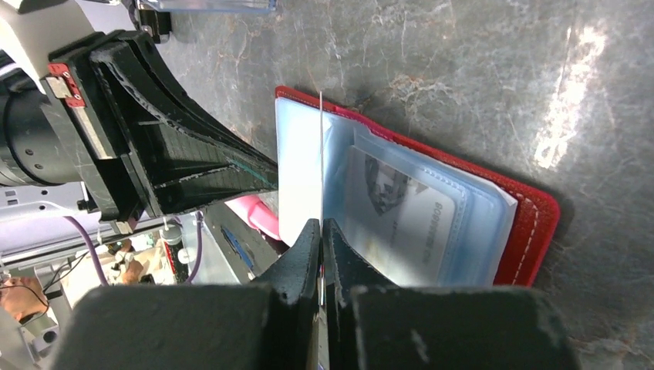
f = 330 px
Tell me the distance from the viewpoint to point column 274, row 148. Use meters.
About 0.237 m.

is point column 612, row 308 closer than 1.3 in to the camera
No.

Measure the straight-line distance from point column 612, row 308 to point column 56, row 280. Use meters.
About 0.978 m.

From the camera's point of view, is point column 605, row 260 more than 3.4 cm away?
Yes.

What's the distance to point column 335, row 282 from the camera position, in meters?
About 0.078 m.

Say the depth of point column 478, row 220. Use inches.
About 3.9 in.

